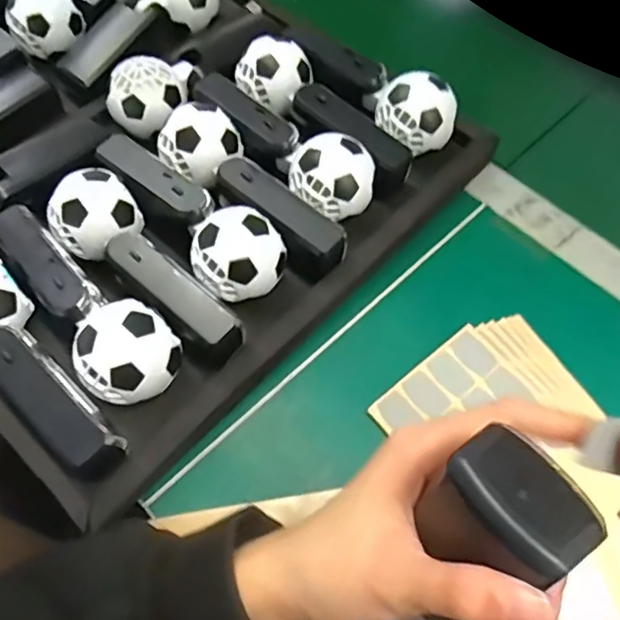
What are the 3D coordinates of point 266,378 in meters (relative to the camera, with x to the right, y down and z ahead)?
(-0.031, 0.048, 0.399)

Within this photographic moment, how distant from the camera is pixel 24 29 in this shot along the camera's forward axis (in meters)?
0.500

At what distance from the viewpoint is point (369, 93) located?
47.1 centimetres

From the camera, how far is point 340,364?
41.1 centimetres

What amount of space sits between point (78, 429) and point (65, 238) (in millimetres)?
140

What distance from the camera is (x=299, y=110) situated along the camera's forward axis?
46.3 centimetres

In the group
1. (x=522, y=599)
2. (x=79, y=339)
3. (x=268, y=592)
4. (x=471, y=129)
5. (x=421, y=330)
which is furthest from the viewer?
(x=471, y=129)

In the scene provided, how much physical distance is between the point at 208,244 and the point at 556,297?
0.874 feet

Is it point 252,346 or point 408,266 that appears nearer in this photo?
point 252,346

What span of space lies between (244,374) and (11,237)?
0.191 metres

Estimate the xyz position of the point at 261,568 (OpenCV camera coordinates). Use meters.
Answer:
(-0.018, 0.098, 0.216)

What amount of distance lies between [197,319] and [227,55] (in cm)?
27.5

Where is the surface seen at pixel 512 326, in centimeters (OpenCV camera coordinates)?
(14.7, 1.2, 41.5)

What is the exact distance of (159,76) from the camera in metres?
0.454

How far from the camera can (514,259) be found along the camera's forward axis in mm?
454

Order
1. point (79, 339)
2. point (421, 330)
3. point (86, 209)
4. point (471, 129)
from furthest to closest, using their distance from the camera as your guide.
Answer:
point (471, 129) > point (421, 330) > point (86, 209) > point (79, 339)

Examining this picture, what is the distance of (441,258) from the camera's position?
1.488ft

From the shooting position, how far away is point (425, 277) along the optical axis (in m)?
0.447

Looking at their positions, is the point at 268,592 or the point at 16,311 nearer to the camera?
the point at 268,592

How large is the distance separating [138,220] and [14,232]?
0.279 feet

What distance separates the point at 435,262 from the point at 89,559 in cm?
31.6

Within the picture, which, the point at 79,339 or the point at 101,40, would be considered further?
the point at 101,40

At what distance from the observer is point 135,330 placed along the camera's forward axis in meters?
0.338
